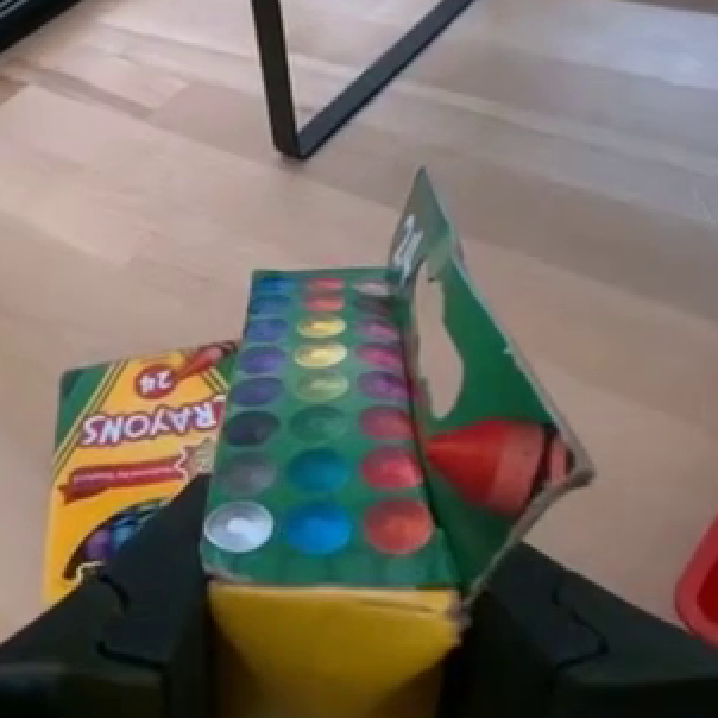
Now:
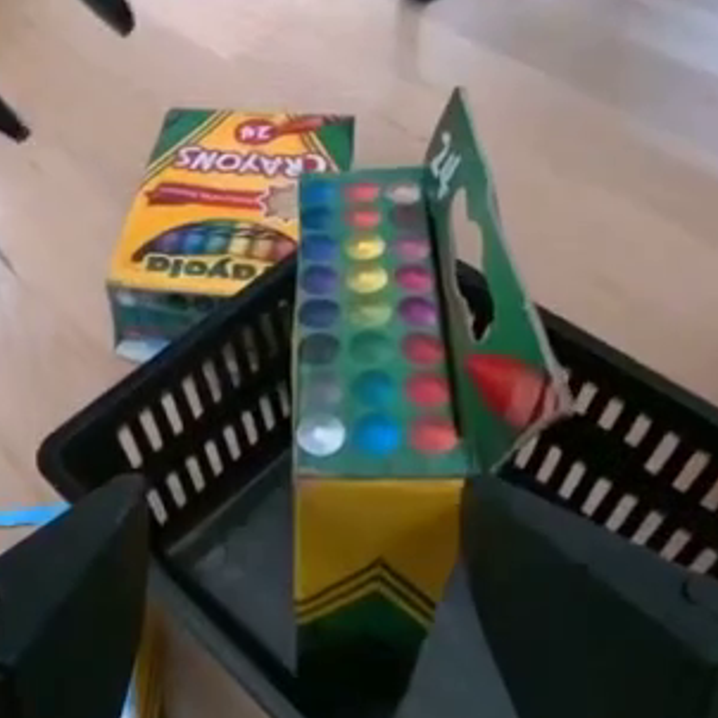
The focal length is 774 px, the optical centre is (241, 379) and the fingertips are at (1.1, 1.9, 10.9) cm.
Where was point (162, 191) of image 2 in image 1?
[77, 480]
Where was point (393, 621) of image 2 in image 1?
out of view
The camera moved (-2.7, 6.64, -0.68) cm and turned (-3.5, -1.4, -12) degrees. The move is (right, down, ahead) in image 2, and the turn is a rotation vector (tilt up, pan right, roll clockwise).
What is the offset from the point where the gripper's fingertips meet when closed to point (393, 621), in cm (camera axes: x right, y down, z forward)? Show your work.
Match in image 1: out of view, so can't triangulate
Estimated depth ≈ 13.2 cm
Right of the camera = (x - centre x) * depth / focal length = (393 - 241) * 13.2 / 774 = 2.6 cm
Down from the camera = (y - centre y) * depth / focal length = (621 - 379) * 13.2 / 774 = 4.1 cm
Offset = (right, down, depth) - fingertips = (2.6, 4.1, 13.2) - (1.1, 1.9, 10.9) = (1.5, 2.2, 2.3) cm
Would closing now pinch that exact spot? no
